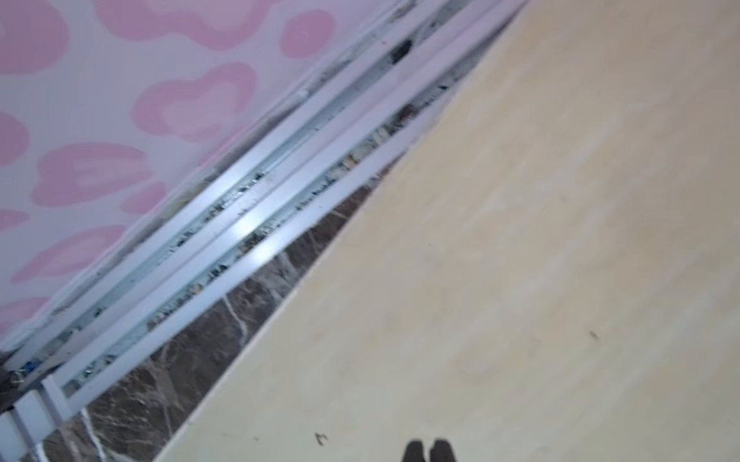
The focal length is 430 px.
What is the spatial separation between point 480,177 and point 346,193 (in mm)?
69

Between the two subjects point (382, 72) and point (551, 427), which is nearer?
point (551, 427)

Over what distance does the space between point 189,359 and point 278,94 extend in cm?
15.0

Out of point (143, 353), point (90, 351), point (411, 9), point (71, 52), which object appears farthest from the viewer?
point (90, 351)

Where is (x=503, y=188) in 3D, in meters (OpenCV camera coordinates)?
(0.061, -0.018, 0.188)

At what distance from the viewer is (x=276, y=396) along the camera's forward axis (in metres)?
0.23

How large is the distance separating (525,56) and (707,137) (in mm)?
82

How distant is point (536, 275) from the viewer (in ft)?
0.60

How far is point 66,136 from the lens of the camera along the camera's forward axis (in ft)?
0.69

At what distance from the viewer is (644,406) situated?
0.561ft

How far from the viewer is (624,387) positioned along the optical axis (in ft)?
0.57

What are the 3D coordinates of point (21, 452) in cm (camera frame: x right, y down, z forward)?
(-21.5, 13.0, 30.5)

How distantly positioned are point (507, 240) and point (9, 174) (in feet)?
0.73

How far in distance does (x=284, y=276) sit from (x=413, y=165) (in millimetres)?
88

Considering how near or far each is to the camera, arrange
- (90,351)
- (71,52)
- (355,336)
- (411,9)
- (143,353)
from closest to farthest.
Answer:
(71,52)
(355,336)
(411,9)
(143,353)
(90,351)

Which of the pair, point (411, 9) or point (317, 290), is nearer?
point (317, 290)

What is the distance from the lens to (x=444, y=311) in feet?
0.66

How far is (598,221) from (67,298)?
356 mm

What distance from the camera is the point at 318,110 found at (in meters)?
0.27

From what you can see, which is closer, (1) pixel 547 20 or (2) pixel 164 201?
(1) pixel 547 20

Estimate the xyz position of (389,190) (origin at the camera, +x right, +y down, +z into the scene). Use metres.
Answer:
(0.010, -0.018, 0.204)

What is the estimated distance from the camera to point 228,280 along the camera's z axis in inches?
9.79

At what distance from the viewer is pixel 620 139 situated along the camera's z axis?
17.0 cm
